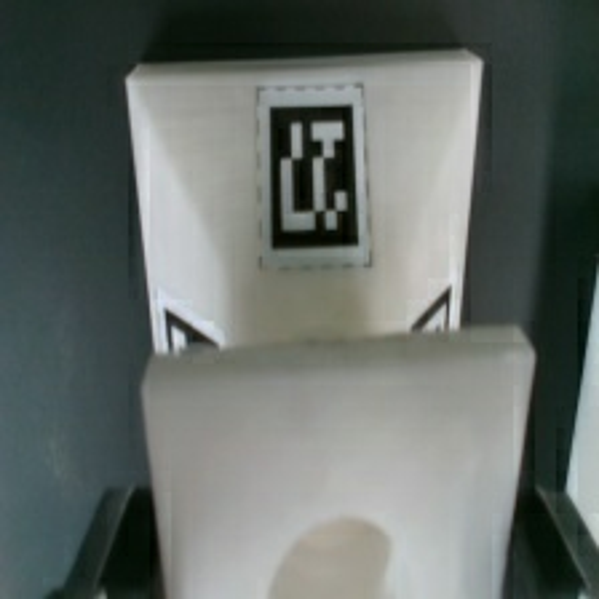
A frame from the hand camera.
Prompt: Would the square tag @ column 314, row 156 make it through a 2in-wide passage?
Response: yes

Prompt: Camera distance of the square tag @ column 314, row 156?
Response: 4.2in

